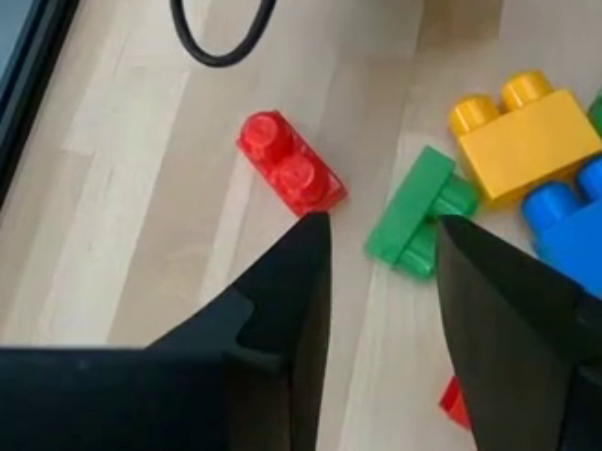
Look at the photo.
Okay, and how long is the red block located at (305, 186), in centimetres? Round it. ~7cm
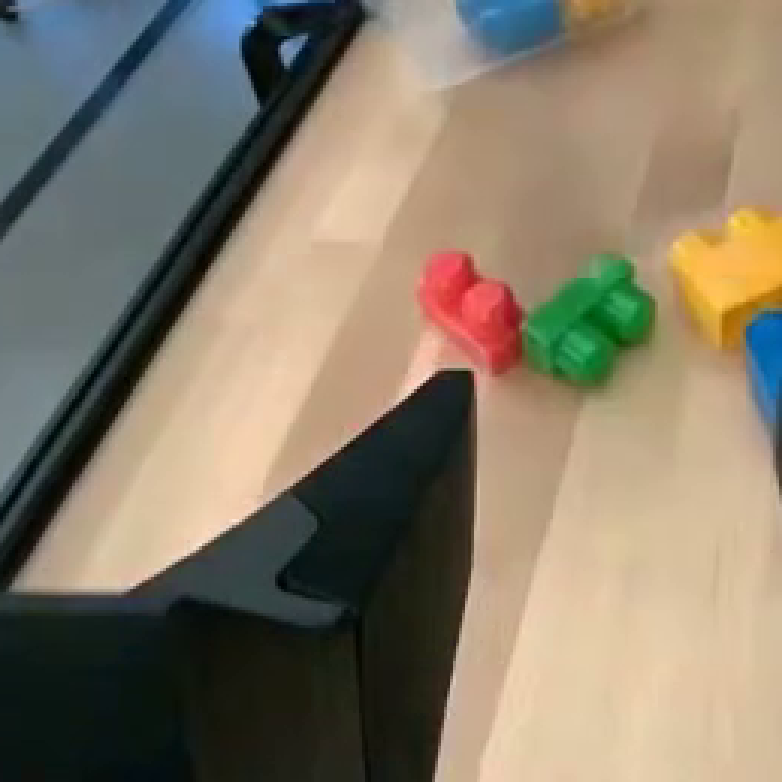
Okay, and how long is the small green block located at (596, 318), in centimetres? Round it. ~6cm
